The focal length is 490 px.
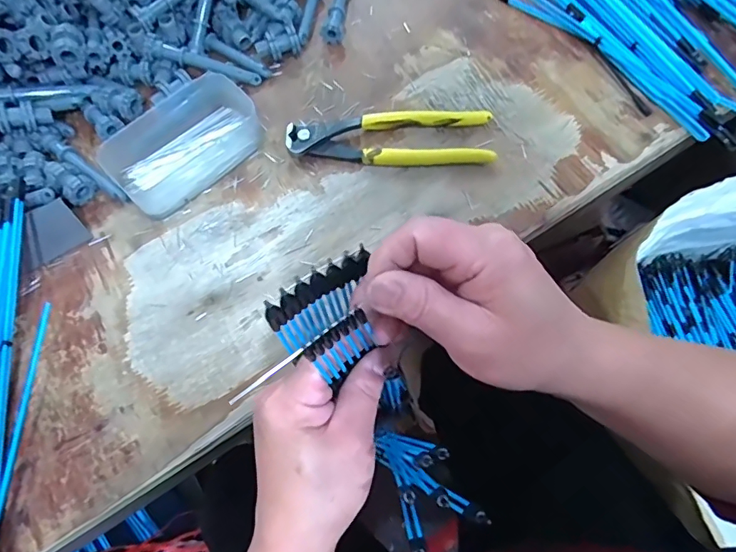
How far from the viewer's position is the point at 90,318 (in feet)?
1.177

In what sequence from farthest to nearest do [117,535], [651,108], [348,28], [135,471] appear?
[117,535]
[348,28]
[651,108]
[135,471]

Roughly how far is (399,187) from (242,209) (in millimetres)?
125

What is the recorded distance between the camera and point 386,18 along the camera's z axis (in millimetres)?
467

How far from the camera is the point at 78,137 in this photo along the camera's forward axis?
1.400 feet

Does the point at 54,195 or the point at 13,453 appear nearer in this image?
the point at 13,453

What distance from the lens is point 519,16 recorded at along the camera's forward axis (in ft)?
1.509

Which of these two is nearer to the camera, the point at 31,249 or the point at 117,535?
the point at 31,249

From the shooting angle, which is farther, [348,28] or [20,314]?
[348,28]

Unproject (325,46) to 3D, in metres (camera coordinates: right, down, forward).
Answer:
(-0.039, -0.212, 0.455)

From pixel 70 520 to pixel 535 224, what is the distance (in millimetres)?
370

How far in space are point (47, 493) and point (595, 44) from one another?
21.18 inches

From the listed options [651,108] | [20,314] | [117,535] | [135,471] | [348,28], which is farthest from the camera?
[117,535]

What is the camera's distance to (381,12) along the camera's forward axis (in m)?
0.471

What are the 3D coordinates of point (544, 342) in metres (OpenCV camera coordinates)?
(0.075, 0.028, 0.209)

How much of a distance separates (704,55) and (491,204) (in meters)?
0.233

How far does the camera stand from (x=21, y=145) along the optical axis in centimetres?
40.4

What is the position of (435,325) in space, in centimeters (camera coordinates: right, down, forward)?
(2.9, 2.1, 21.1)

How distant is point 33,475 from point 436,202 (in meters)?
0.331

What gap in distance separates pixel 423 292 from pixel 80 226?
30.2cm

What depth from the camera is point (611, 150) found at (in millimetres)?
393

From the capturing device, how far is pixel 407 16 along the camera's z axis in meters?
0.466

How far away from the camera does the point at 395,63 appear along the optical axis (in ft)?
1.455
